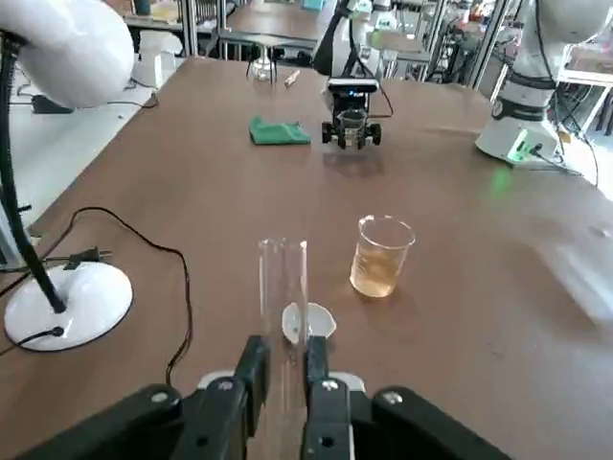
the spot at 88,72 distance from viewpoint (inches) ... 14.1
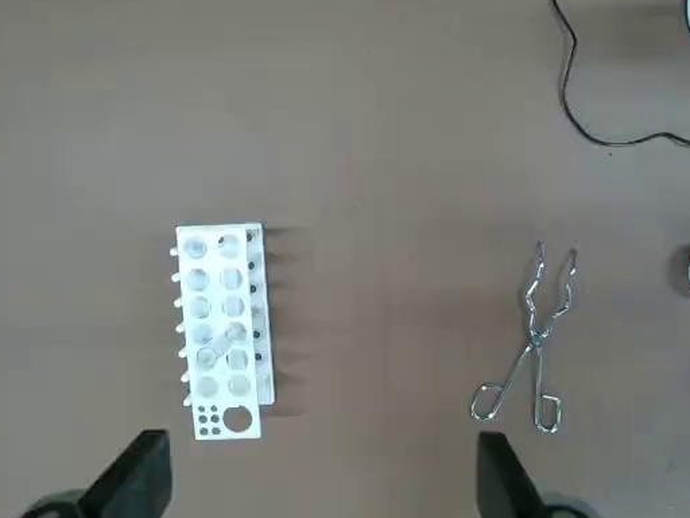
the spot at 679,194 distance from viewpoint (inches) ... 23.6
